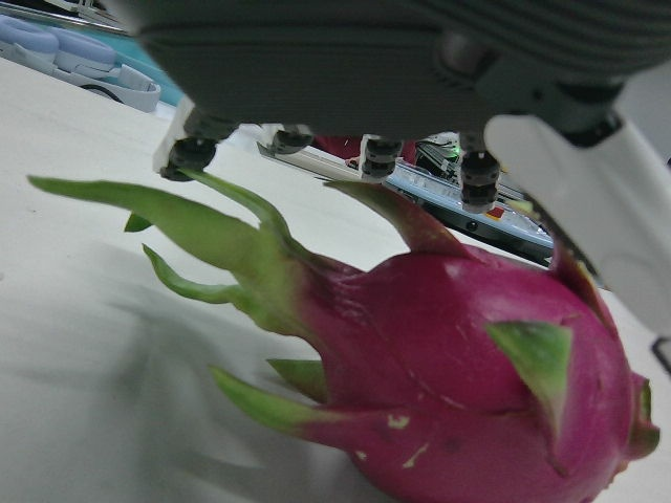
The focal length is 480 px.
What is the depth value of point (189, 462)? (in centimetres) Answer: around 16.6 centimetres
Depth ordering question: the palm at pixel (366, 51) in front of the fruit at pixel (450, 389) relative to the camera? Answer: yes
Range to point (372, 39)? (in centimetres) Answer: around 7.8 centimetres
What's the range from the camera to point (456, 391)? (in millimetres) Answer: around 139 millimetres
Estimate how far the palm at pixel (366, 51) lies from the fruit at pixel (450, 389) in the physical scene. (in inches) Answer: around 3.9 inches
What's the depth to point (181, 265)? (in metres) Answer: around 0.284 metres
